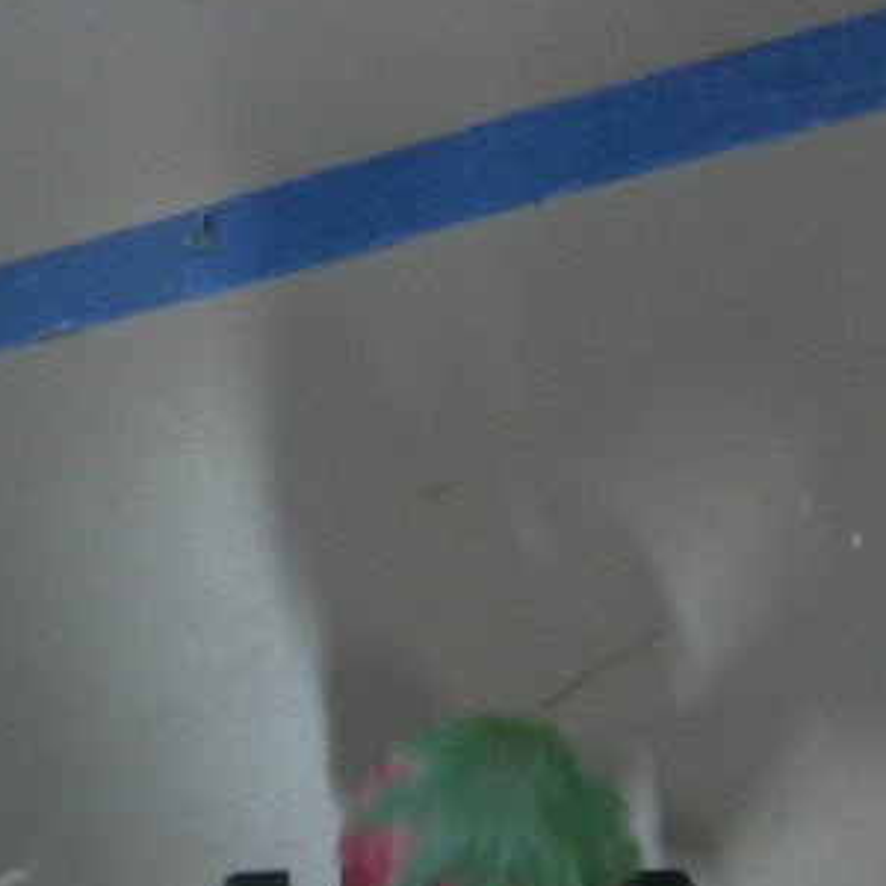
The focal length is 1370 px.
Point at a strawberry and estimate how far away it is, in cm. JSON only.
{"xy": [485, 854], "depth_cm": 13.7}
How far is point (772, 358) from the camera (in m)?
0.151
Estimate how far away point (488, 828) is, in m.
0.139
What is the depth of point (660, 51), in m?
0.145
